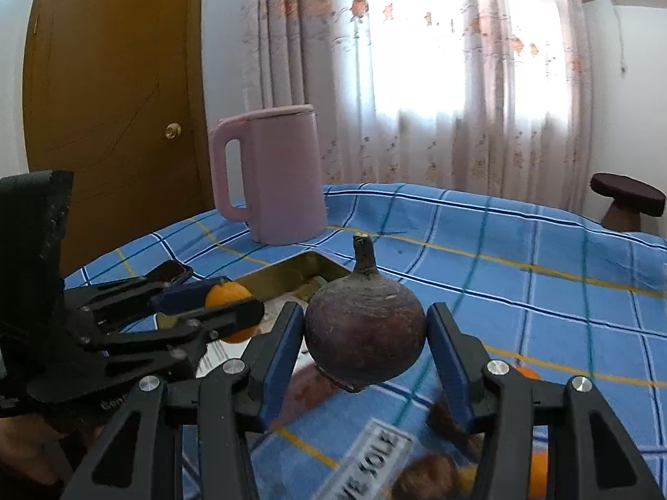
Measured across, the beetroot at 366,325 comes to 4.5 cm.
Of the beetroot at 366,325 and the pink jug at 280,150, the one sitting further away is the pink jug.
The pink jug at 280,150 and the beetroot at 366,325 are 37.9 cm apart.
